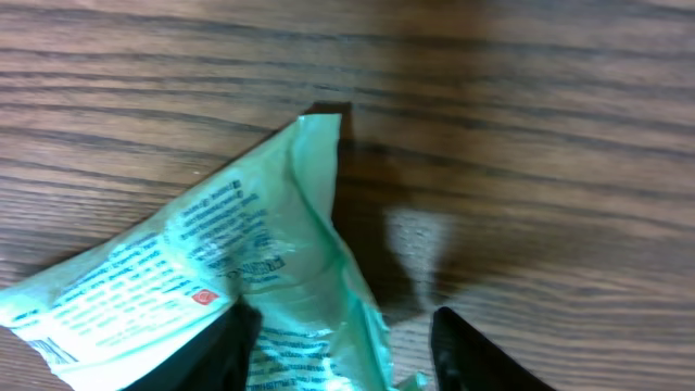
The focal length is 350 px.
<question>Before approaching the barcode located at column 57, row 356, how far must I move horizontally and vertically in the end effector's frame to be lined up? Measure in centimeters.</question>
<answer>9.3 cm left and 2.4 cm down</answer>
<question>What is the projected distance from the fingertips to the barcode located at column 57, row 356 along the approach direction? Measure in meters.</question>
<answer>0.009 m</answer>
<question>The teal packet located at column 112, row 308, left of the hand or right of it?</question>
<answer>Left</answer>
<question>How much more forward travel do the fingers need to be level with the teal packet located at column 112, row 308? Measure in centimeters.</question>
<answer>0.8 cm</answer>
